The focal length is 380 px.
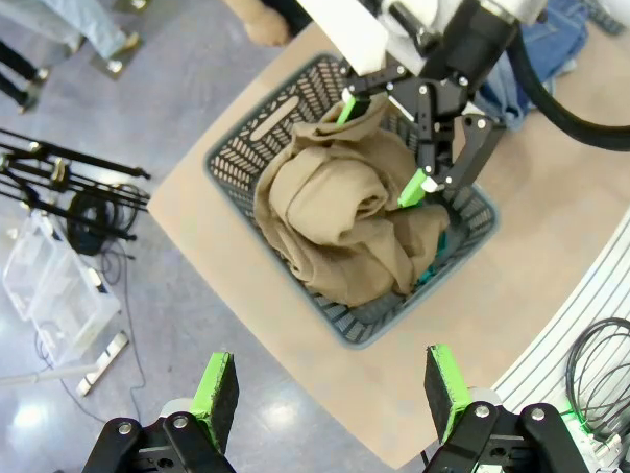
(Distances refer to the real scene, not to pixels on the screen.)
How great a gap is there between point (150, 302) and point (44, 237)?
2.725 feet

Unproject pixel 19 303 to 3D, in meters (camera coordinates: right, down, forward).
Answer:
(-1.682, 0.384, 1.659)

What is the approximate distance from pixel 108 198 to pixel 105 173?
0.551 meters

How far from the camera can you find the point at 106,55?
1.691 metres

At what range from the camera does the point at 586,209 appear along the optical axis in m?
0.455

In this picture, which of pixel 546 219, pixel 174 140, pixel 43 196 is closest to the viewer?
pixel 546 219

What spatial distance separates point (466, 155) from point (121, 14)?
2511mm

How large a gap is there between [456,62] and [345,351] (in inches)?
16.12

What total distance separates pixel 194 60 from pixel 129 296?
1.199 meters

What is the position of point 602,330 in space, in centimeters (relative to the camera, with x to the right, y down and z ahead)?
(53.3, 17.5, 54.1)

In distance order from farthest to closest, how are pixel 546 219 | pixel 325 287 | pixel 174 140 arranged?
1. pixel 174 140
2. pixel 546 219
3. pixel 325 287

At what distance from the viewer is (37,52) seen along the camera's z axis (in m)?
2.107

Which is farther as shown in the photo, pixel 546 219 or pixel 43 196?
pixel 43 196

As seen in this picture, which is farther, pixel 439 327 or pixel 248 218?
pixel 439 327

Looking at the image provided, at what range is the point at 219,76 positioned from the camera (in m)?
1.637

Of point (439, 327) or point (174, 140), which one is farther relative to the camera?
point (174, 140)

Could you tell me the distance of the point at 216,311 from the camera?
1.531m

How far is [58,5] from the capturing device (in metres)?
1.214

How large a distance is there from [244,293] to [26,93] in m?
2.589

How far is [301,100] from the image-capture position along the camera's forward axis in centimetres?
49.2

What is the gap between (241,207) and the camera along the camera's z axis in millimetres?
451

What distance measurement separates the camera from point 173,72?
5.606 feet

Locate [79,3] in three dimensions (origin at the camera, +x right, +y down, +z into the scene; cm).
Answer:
(-112.3, -110.9, 130.1)
